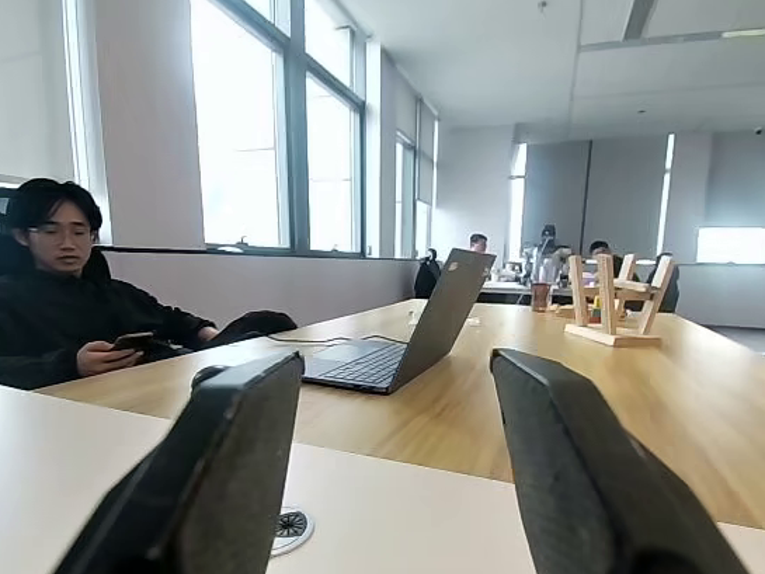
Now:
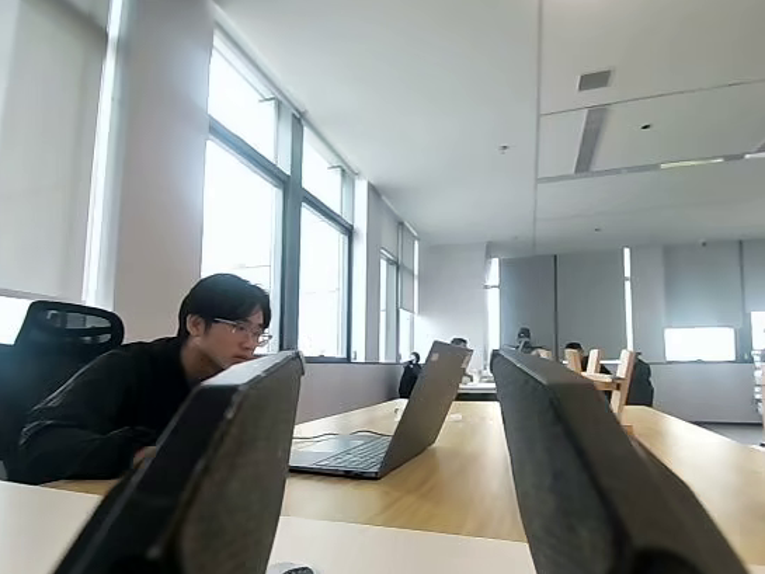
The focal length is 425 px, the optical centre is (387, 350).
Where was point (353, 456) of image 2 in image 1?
[363, 367]
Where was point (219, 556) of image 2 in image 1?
on the gripper
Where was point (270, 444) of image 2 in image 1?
on the gripper
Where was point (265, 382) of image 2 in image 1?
on the gripper
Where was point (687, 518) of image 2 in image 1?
on the gripper
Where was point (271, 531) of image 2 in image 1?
on the gripper
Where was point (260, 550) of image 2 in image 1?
on the gripper
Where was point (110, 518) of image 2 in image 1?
on the gripper
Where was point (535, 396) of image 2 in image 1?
on the gripper
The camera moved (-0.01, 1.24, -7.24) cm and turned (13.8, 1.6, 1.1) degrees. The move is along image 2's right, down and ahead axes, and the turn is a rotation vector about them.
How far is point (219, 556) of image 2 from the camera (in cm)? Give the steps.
In image 1: it moves with the camera, so can't triangulate
Depth by eye ~ 6.5 cm
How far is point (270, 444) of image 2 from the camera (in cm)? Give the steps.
In image 1: it moves with the camera, so can't triangulate
Depth by eye ~ 8.1 cm
